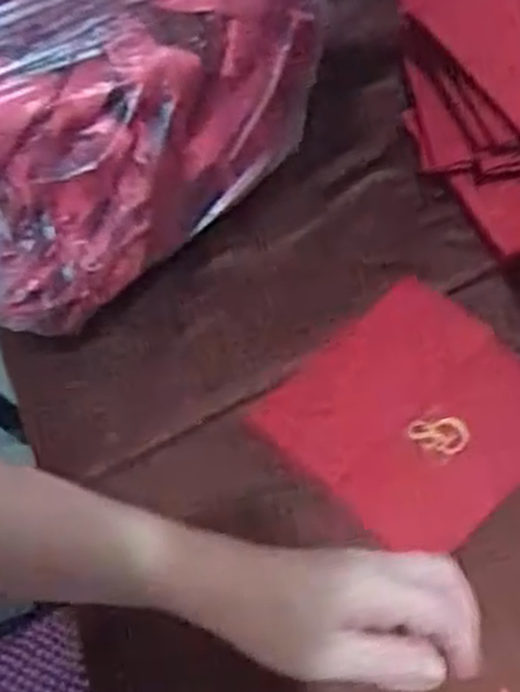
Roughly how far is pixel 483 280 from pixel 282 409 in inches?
6.05

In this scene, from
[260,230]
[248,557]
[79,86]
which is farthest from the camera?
[260,230]

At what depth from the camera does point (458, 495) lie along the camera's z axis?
1.526 ft

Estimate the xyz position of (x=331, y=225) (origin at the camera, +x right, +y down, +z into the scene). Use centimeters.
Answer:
(4.7, -7.6, 55.9)

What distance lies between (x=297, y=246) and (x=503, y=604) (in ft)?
0.83

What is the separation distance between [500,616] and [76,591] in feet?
0.72

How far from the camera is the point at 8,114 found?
441mm

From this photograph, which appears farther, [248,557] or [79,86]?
[79,86]

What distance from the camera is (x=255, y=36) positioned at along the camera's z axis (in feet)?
1.55

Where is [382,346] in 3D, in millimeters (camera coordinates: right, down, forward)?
(73, 1, 504)

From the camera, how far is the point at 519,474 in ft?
1.54

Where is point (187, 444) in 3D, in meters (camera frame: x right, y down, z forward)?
(-0.042, 0.059, 0.501)

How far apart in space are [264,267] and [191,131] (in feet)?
0.33

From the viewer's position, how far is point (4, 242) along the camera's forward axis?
0.46 metres

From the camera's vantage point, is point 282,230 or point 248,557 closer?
point 248,557

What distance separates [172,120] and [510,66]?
0.27 metres

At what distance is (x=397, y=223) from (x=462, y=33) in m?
0.15

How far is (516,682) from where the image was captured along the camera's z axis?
1.364 ft

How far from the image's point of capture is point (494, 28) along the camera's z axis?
0.59 m

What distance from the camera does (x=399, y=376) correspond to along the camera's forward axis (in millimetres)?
492

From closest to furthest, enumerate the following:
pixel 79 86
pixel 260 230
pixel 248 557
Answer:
pixel 248 557 < pixel 79 86 < pixel 260 230

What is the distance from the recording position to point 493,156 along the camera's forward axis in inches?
20.62
